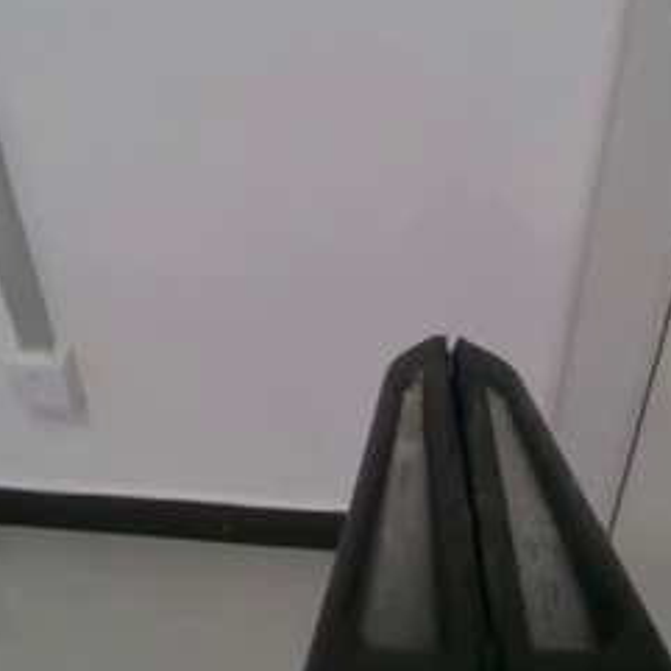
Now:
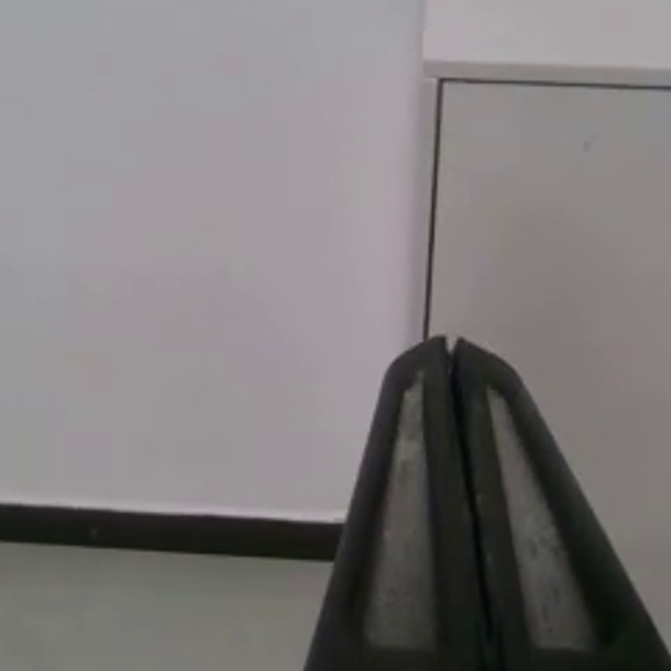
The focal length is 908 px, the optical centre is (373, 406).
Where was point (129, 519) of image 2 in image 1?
[261, 514]
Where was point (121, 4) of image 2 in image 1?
[316, 0]
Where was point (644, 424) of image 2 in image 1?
out of view
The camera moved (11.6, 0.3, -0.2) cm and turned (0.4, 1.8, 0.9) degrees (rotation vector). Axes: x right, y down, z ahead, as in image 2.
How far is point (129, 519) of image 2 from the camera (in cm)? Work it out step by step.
Same point in image 1: (261, 514)
Lens distortion: small
Corrected for the turn = (261, 514) rotated by (-0.4, -1.8, -0.9) degrees = (234, 523)
Parallax in x = 234 - 129 = 105 px
Pixels from centre = 234 - 373 = -139 px
Depth = (focal length · move right - pixels from centre · move ahead) / parallax = (908 · 11.6 - (-139) · (-0.2)) / 105 = (10532.8 - 27.8) / 105 = 10505 / 105 = 100.0 cm
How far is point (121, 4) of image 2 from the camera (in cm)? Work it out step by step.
Same point in image 1: (316, 0)
Lens distortion: small
Corrected for the turn = (316, 0) rotated by (-0.4, -1.8, -0.9) degrees = (281, 8)
Parallax in x = 281 - 121 = 160 px
Pixels from centre = 281 - 373 = -92 px
Depth = (focal length · move right - pixels from centre · move ahead) / parallax = (908 · 11.6 - (-92) · (-0.2)) / 160 = (10532.8 - 18.4) / 160 = 10514.4 / 160 = 65.7 cm
